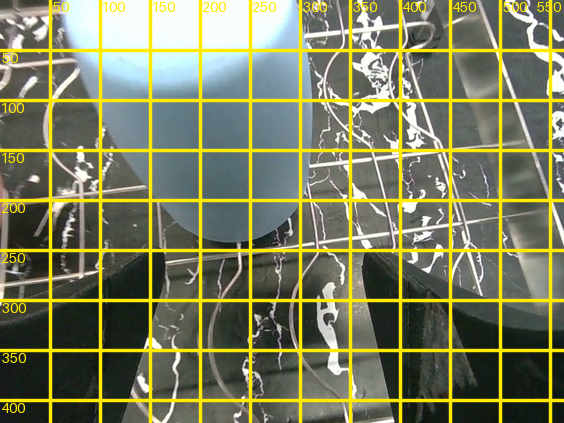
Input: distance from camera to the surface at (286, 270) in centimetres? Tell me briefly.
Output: Approximately 21.4 cm.
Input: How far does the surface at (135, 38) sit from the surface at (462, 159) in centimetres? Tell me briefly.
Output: About 22.5 cm apart.
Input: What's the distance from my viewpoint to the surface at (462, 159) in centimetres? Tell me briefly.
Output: Around 23.7 cm.
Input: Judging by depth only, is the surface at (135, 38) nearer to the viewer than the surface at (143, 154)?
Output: Yes.
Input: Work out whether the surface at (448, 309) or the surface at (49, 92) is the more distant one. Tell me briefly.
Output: It would be the surface at (49, 92).
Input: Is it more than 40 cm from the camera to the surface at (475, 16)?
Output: No.
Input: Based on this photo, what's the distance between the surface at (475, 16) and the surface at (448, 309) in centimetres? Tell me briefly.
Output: Roughly 28.3 cm in a straight line.
